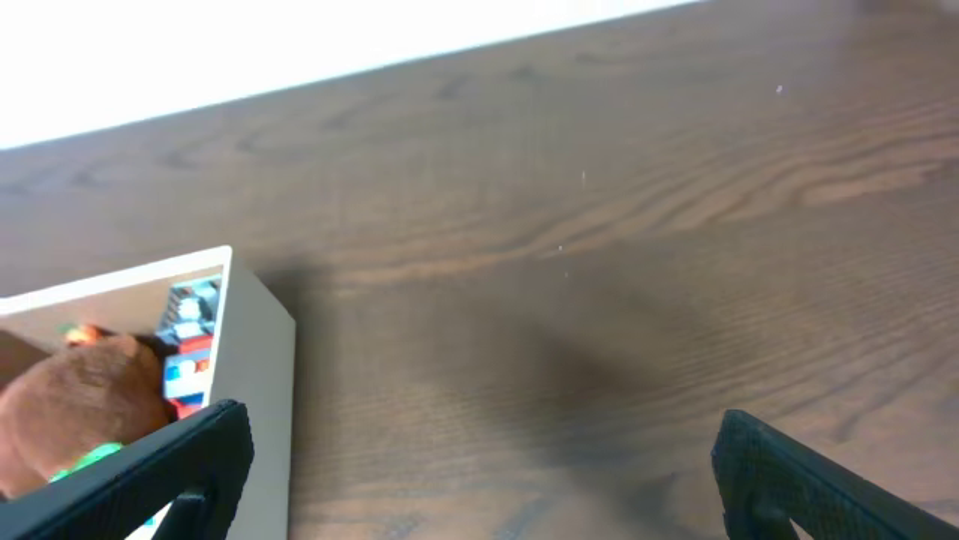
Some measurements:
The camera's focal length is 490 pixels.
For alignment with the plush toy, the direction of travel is left.
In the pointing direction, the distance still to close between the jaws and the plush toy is 15.6 cm.
